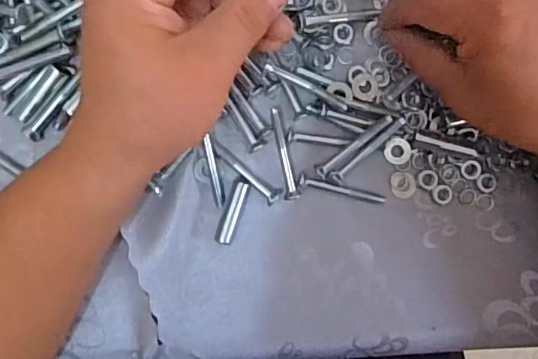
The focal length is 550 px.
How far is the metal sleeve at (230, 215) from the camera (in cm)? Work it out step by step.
Edges: (243, 179), (220, 244)
Real size: about 4.2 cm
Size in pixels = sqrt((243 - 220)^2 + (244 - 179)^2) = 69 px
Distance from the camera = focal length * real size / size in pixels = 550 * 4.2 / 69 = 33.5 cm
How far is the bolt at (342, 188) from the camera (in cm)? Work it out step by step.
Edges: (299, 179), (385, 201)
Real size: about 5.5 cm
Size in pixels = sqrt((385 - 299)^2 + (201 - 179)^2) = 89 px
Distance from the camera = focal length * real size / size in pixels = 550 * 5.5 / 89 = 34.0 cm
